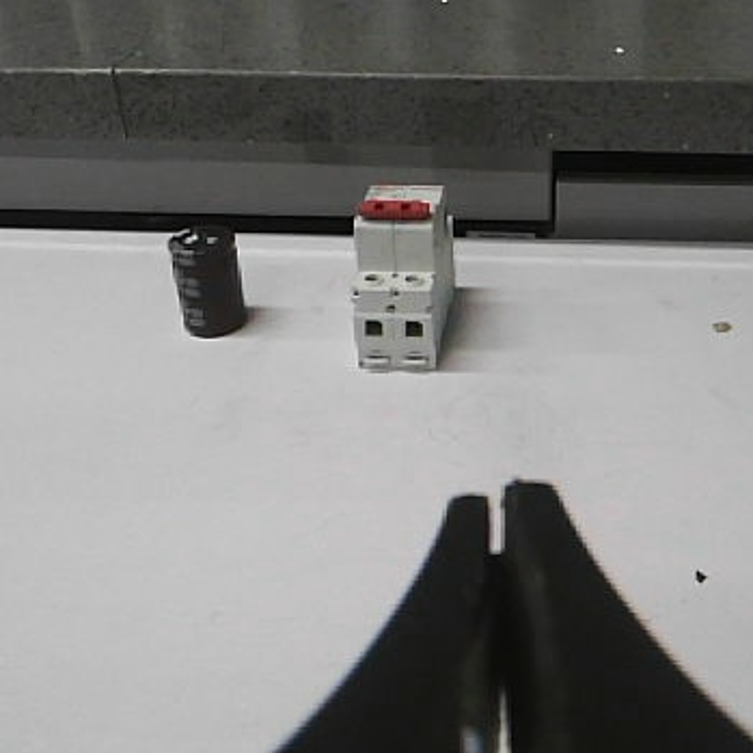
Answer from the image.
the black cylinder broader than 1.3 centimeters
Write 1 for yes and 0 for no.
1
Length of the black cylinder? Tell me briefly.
Maybe 5.2 centimeters.
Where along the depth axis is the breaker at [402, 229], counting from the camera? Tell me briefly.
Roughly 45.6 centimeters from the viewpoint.
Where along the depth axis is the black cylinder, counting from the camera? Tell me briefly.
Estimated at 48.5 centimeters.
